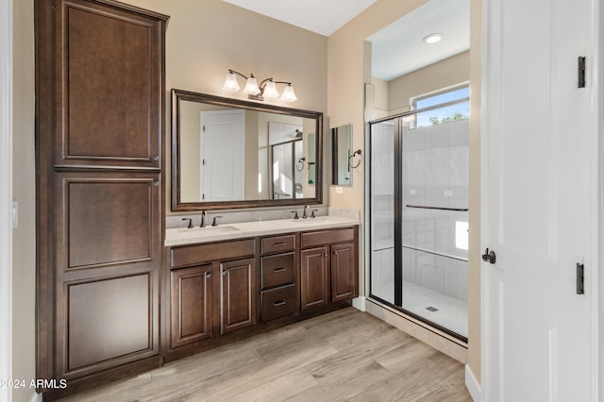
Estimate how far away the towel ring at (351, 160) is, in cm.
318.6
